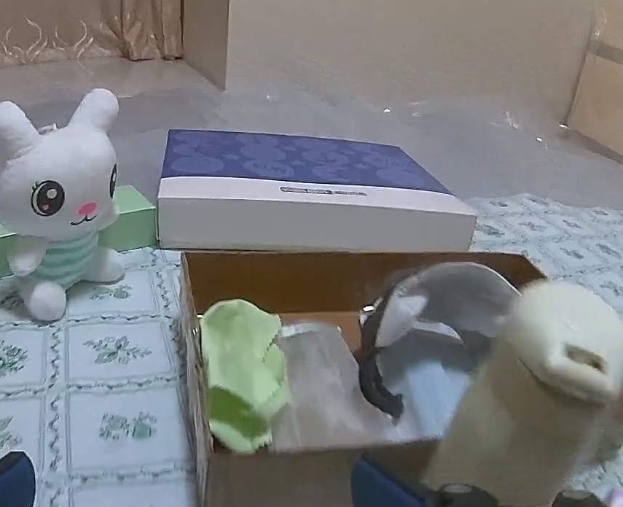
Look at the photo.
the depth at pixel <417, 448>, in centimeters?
27.7 centimeters
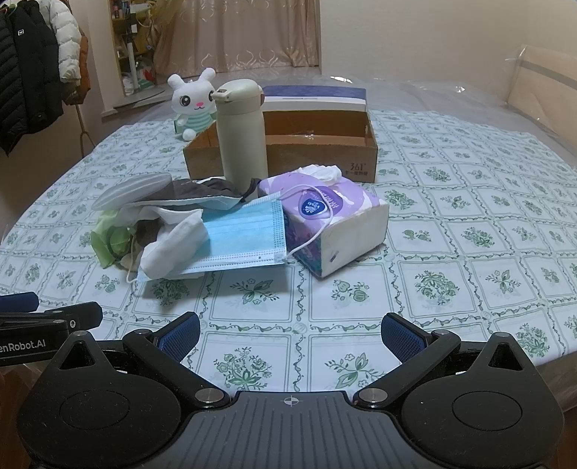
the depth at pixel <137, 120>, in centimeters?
92.6 centimeters
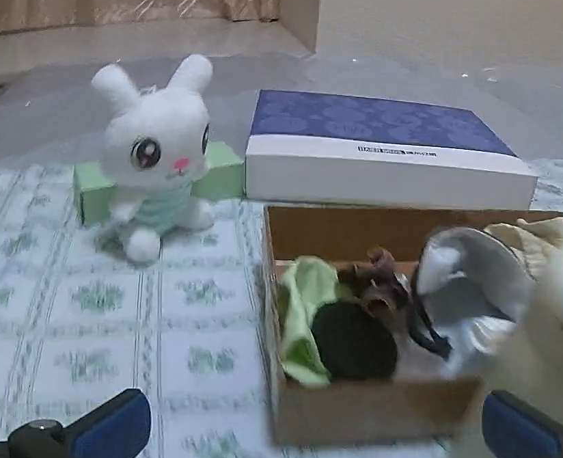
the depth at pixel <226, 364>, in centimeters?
37.4 centimeters
